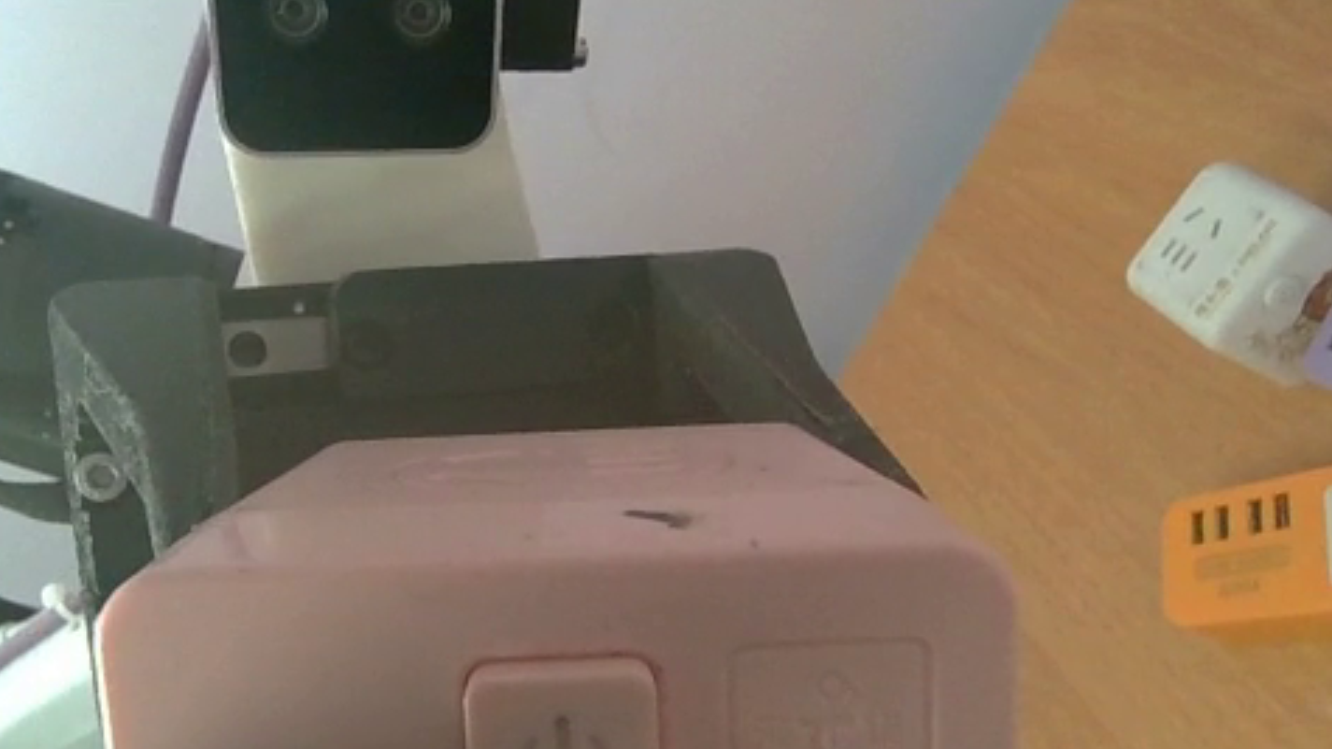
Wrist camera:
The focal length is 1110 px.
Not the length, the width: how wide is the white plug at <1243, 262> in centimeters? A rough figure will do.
6cm
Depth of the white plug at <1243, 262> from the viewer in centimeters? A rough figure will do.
38cm
